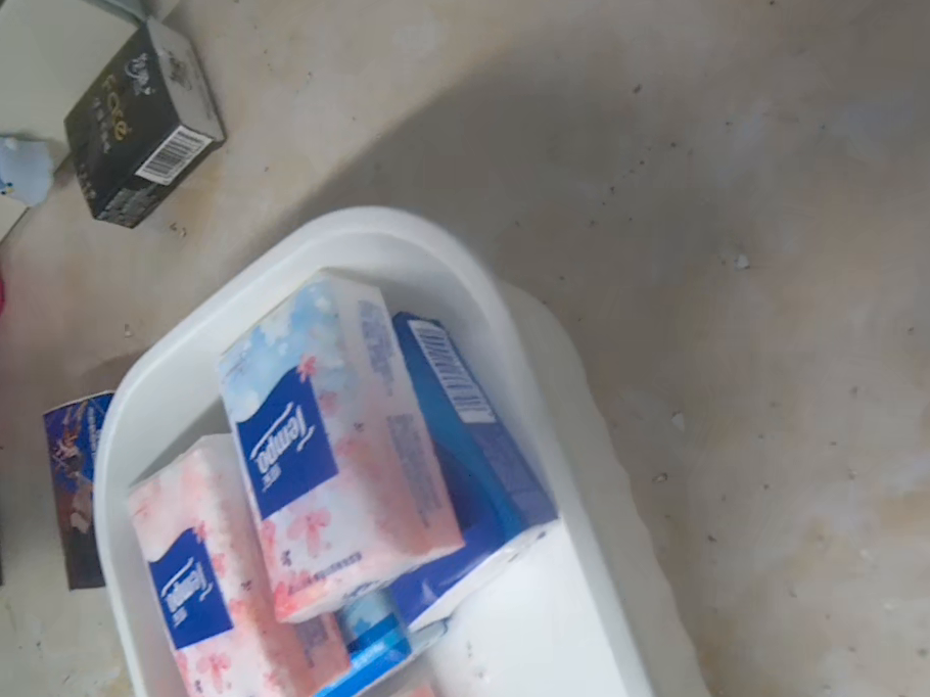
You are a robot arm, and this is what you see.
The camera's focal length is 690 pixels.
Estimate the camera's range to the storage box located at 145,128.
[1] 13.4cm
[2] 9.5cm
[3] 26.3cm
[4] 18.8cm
3
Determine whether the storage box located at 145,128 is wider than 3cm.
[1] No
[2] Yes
2
